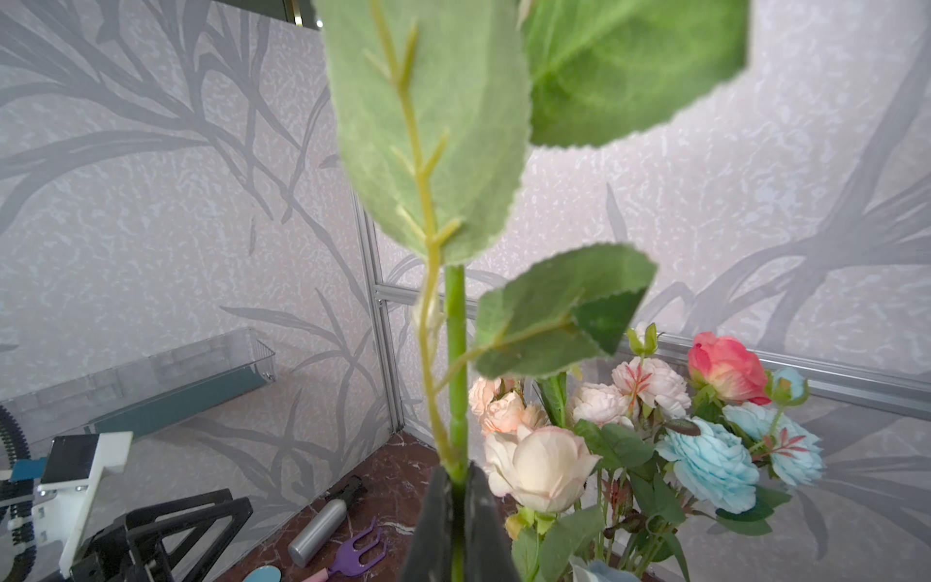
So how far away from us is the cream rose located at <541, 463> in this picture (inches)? ~8.4 in
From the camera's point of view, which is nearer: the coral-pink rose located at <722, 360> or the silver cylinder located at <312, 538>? The coral-pink rose
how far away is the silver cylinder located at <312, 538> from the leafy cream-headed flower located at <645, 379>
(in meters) ~0.653 m
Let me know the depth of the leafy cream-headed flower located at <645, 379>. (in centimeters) ~32.5 cm
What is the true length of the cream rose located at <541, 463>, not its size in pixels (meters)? ~0.071 m
